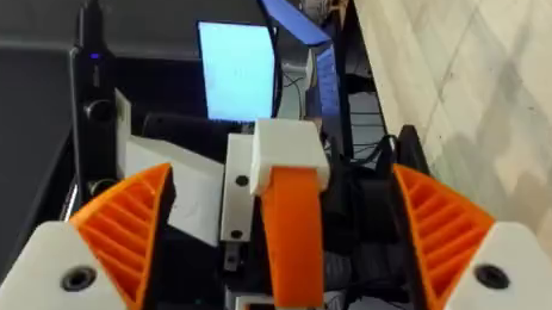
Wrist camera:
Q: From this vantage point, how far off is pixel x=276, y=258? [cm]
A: Maybe 17.5cm.
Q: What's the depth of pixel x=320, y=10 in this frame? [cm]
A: That's 152.5cm.
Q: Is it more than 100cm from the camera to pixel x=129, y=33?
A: yes
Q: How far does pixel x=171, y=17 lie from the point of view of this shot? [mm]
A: Roughly 3207mm from the viewpoint.
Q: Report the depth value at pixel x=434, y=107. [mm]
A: 427mm or so.
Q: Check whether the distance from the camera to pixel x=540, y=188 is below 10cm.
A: no
